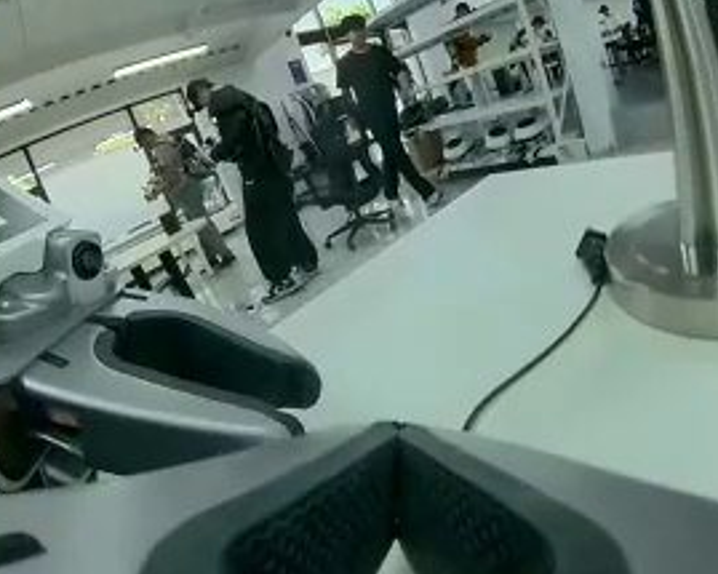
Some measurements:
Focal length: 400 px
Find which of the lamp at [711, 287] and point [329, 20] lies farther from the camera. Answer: point [329, 20]
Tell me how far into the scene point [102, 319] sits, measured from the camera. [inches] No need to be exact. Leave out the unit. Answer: 7
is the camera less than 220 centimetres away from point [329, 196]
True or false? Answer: False
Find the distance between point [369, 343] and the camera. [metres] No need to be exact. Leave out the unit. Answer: 0.34
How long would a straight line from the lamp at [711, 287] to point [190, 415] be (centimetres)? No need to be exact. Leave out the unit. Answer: 26
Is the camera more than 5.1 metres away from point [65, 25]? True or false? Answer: False
